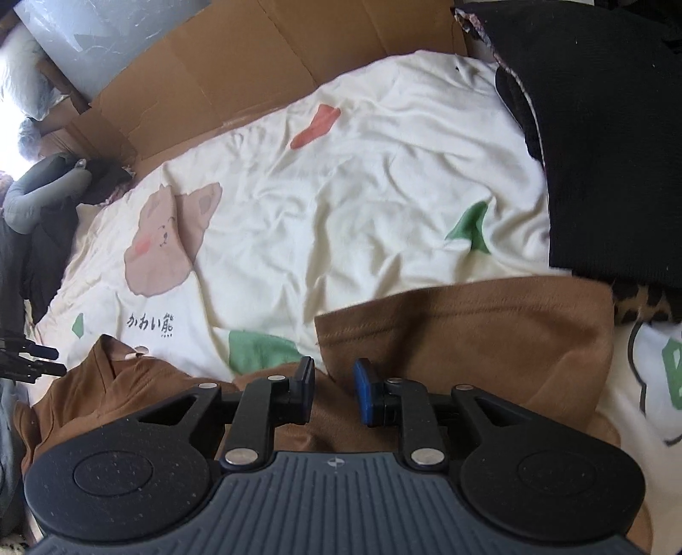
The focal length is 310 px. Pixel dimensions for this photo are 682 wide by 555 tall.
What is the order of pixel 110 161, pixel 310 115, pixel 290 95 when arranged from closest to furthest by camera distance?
pixel 310 115
pixel 290 95
pixel 110 161

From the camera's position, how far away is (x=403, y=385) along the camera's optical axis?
9.4 cm

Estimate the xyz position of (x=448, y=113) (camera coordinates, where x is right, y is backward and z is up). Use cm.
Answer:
(11.3, -27.0, 17.8)

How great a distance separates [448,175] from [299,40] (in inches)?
12.46

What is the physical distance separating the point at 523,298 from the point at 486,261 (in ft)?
0.158

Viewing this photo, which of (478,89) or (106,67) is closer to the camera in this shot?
(478,89)

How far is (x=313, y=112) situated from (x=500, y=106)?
0.241 m

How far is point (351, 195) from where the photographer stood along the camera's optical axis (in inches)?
11.14

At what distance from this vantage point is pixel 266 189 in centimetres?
33.7

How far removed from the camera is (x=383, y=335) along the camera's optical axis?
6.65 inches

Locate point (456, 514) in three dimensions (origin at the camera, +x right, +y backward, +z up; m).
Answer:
(0.020, -0.040, -0.037)

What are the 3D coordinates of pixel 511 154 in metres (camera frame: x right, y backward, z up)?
(0.153, -0.227, 0.118)

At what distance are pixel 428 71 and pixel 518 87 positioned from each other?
0.157 m

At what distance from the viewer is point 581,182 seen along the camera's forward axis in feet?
0.441

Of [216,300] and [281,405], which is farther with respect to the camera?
[216,300]

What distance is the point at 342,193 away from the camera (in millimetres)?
288

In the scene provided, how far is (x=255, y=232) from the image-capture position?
1.017 ft

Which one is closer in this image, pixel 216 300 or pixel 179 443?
pixel 179 443

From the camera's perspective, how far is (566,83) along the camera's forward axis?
4.88 inches

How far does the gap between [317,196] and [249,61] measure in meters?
0.319

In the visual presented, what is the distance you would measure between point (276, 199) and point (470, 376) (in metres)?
0.254

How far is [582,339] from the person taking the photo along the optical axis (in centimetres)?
13.0

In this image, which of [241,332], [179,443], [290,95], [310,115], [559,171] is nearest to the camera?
[179,443]
